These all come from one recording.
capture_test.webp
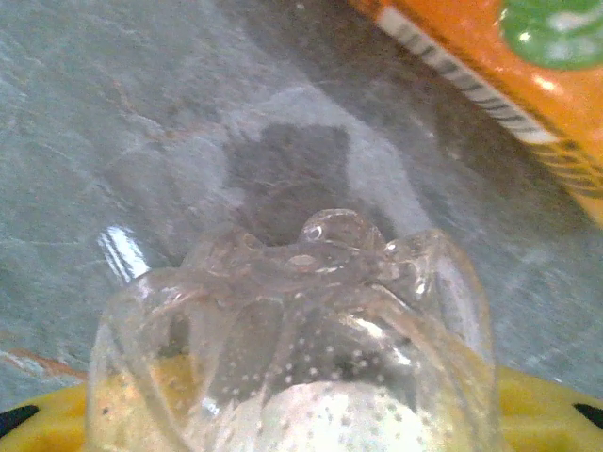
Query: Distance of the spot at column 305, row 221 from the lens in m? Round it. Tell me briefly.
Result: 0.09 m, roughly.
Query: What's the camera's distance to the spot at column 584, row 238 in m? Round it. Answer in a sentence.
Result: The depth is 0.09 m.
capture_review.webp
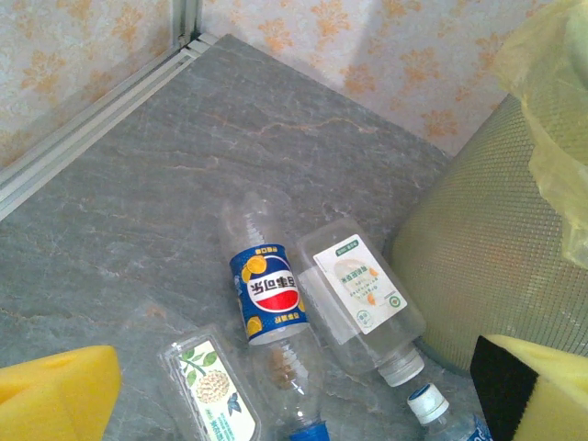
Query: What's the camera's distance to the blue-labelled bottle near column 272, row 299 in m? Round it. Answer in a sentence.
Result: Its depth is about 0.31 m.
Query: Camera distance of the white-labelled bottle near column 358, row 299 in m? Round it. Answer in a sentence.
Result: I'd estimate 0.34 m.
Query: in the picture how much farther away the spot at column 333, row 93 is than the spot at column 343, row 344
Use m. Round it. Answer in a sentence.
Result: The gap is 0.24 m.
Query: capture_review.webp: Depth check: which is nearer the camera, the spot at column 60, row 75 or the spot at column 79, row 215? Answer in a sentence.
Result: The spot at column 79, row 215 is closest.
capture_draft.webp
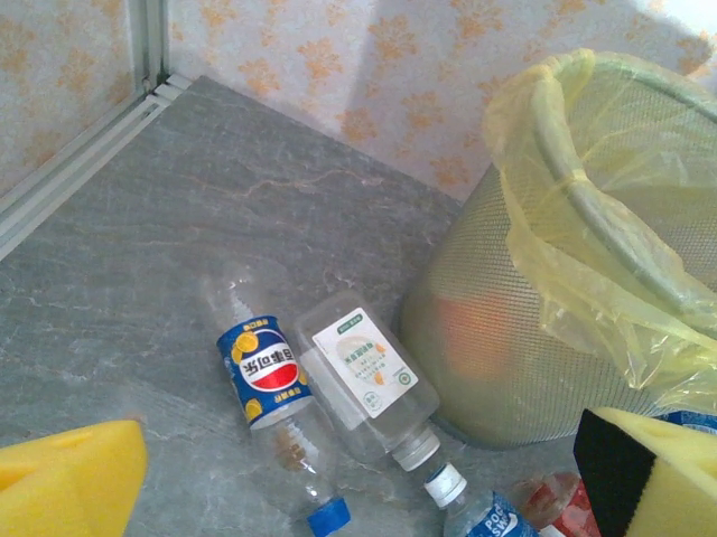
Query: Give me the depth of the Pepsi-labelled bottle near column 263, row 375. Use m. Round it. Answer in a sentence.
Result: The Pepsi-labelled bottle near column 263, row 375 sits about 0.35 m away.
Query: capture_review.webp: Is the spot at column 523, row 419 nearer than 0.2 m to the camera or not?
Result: yes
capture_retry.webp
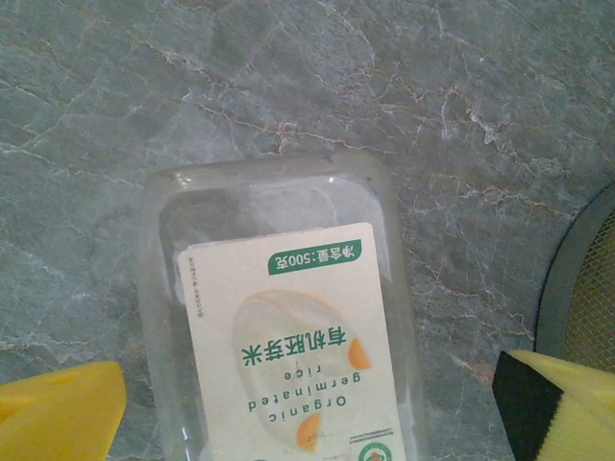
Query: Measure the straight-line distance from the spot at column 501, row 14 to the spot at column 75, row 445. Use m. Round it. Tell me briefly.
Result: Approximately 0.25 m.
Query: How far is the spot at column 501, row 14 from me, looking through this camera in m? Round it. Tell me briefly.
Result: Estimated at 0.20 m.
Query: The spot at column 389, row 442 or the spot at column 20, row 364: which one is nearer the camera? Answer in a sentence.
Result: The spot at column 20, row 364 is closer.
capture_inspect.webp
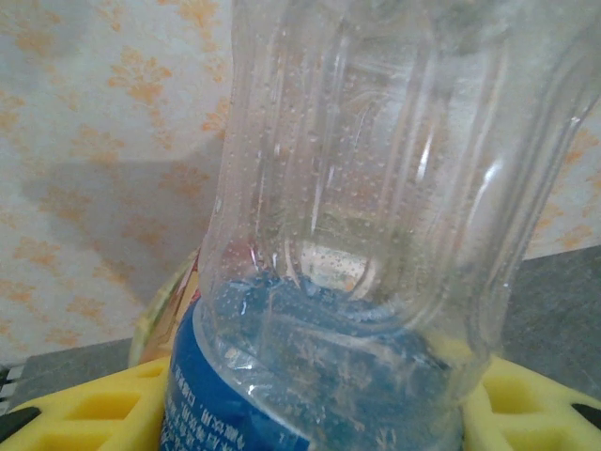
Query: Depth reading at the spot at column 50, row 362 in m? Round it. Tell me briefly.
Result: Close to 0.61 m.
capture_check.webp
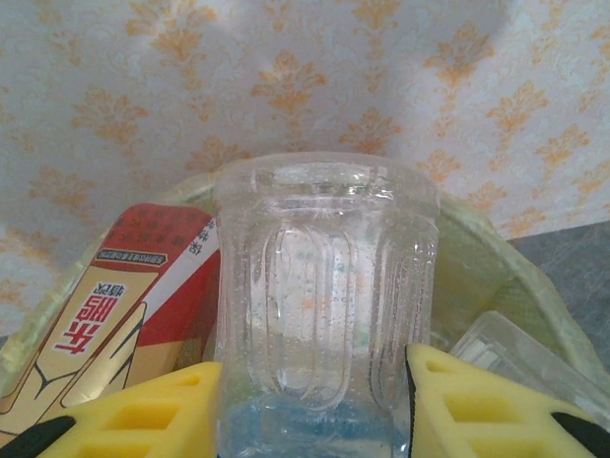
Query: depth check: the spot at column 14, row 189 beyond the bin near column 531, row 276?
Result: yes
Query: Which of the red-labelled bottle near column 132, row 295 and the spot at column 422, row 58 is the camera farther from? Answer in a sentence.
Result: The spot at column 422, row 58 is further away.
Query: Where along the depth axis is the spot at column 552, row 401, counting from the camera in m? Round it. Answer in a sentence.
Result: The camera is 0.06 m from the spot at column 552, row 401.
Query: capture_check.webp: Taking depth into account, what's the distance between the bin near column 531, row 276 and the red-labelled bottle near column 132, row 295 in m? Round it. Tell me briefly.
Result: Somewhere around 0.18 m.
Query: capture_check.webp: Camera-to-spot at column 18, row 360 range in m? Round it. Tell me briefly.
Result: Roughly 0.18 m.
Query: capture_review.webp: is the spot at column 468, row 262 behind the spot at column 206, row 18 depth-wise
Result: no
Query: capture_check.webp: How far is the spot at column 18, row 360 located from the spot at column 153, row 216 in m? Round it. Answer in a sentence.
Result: It comes to 0.09 m.
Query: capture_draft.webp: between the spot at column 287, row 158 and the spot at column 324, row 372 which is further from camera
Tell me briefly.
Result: The spot at column 287, row 158, I'd say.
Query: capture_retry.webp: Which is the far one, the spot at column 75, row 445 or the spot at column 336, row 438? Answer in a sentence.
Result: The farther one is the spot at column 336, row 438.
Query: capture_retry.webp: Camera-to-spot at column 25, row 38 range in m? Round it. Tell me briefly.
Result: 0.15 m, roughly.
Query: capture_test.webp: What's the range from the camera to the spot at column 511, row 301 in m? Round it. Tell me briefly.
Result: 0.10 m.
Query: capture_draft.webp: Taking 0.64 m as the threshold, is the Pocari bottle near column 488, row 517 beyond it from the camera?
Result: no
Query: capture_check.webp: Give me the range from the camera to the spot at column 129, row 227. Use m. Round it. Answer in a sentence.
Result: It's roughly 0.19 m from the lens.
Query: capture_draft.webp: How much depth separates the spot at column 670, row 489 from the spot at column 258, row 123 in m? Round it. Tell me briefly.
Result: About 0.52 m.
